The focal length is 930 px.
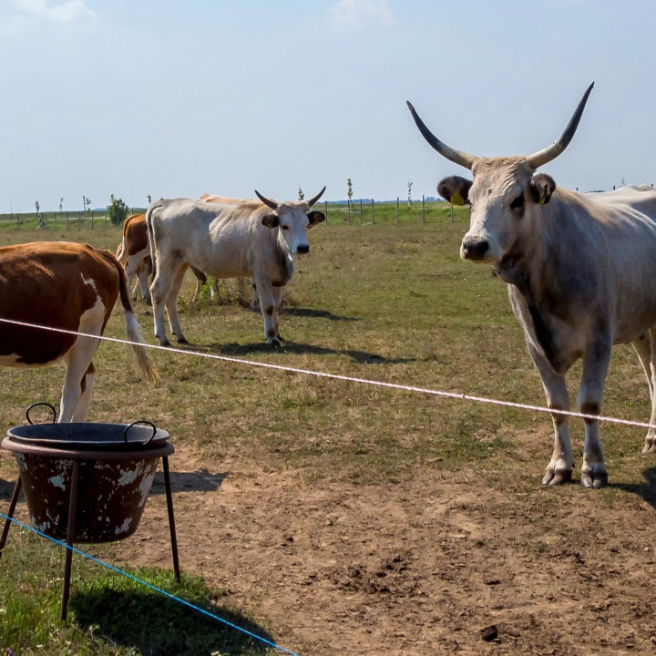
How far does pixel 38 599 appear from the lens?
4.33 meters

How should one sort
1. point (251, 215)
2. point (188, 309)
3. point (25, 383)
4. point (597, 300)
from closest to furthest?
point (597, 300) < point (25, 383) < point (251, 215) < point (188, 309)

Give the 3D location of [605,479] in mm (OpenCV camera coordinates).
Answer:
(1895, 1036, 6359)

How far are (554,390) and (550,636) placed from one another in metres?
2.71

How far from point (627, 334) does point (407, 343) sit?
5.66 m

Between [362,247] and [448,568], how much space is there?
80.7 ft

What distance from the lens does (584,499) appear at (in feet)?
20.0

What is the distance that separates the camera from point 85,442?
13.9 ft

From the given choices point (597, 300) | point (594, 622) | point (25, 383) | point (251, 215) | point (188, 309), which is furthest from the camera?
point (188, 309)

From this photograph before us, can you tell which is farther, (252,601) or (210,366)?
(210,366)

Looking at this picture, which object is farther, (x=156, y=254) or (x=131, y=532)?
(x=156, y=254)

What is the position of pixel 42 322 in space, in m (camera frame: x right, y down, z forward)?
(-1.99, -0.04, 6.48)

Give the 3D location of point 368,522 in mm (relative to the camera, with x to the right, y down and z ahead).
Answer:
(250, 1200, 5742)

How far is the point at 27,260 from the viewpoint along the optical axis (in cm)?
662

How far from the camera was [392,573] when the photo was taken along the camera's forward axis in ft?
16.1

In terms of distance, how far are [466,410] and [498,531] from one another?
119 inches

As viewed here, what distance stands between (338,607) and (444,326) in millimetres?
9473

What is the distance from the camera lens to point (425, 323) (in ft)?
45.9

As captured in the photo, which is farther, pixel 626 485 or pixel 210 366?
pixel 210 366

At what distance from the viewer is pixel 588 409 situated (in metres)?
6.33

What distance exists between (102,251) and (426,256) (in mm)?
19245

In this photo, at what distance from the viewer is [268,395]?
30.3 feet

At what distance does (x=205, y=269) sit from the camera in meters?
13.9
